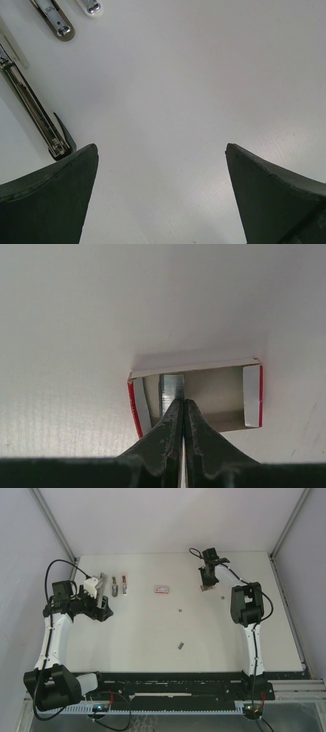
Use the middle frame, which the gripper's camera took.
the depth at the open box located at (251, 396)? 0.146m from the camera.
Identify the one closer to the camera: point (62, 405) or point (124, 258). Point (124, 258) is in front.
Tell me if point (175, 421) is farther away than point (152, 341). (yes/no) No.
